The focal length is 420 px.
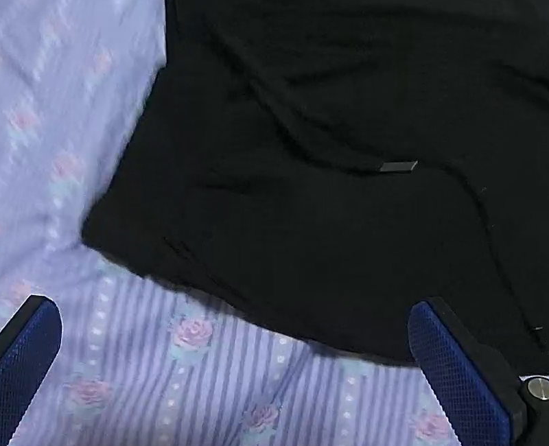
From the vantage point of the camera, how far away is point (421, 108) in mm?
258

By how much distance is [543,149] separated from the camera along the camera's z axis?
0.27m

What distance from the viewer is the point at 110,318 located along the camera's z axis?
0.21 meters

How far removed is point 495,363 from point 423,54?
257 millimetres

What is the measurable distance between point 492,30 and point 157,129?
0.968 ft

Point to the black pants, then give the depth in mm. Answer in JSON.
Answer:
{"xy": [377, 125], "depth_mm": 250}

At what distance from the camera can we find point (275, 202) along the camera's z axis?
0.22 metres

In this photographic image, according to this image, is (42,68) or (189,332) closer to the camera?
(189,332)

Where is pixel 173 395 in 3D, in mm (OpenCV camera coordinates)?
(-50, 90, 200)

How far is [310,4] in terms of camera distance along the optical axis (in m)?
0.29

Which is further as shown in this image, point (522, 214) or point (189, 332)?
point (522, 214)

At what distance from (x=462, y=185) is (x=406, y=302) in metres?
0.08

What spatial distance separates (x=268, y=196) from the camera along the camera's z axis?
0.22m

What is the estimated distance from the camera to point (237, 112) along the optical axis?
0.797ft

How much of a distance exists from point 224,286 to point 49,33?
0.24 m

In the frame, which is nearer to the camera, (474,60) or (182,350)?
(182,350)

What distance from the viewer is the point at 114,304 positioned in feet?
0.70

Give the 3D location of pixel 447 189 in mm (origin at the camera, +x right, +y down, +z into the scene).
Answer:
(100, -18, 229)
